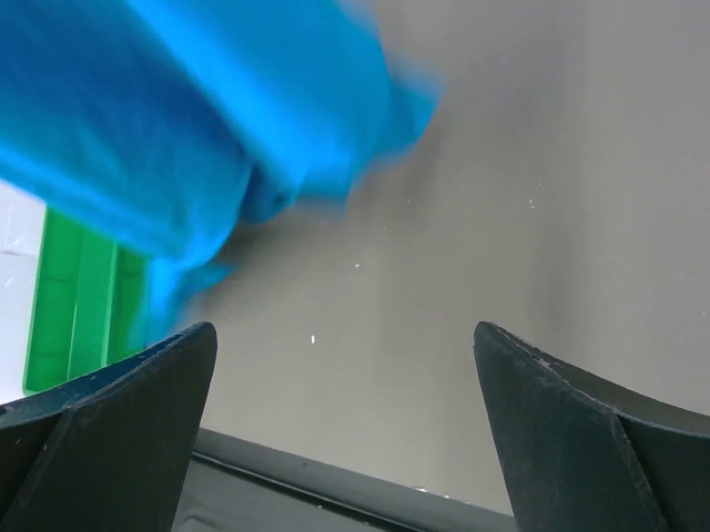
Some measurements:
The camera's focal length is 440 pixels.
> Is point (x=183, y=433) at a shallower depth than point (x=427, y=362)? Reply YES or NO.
YES.
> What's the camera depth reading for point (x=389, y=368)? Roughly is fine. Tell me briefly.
It's roughly 39 cm from the lens.
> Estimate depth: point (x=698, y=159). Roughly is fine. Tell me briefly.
Maybe 29 cm.
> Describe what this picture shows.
Two dark gripper fingers are over a grey surface, with a blurry blue cloth at the upper left and part of a green plastic container at the left edge.
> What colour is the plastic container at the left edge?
The plastic container is bright green.
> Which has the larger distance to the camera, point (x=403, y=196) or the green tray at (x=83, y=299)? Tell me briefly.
The green tray at (x=83, y=299).
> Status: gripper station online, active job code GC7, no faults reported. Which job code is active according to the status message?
GC7
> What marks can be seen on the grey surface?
Small scattered white specks
